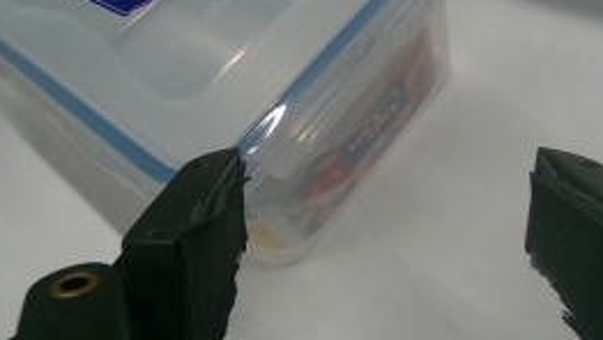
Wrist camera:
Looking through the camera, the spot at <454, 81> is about twenty centimetres away.
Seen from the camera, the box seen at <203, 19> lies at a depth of sixteen centimetres.
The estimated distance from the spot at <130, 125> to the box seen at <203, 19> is four centimetres.
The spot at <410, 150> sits nineteen centimetres from the camera.
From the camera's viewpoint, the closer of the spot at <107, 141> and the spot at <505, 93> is the spot at <107, 141>.
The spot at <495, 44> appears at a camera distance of twenty-one centimetres.
